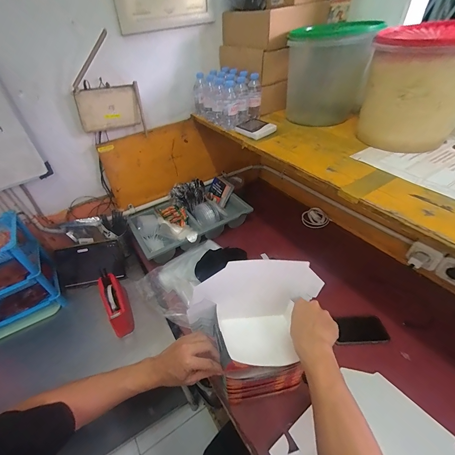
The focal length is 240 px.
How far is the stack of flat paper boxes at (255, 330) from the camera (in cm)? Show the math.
Endpoints: (255, 260), (255, 397)
Actual size ≈ 29.3 cm
Apparent size = 397 - 260 = 137 px
Depth = focal length · actual size / apparent size = 240 · 29.3 / 137 = 51.3 cm
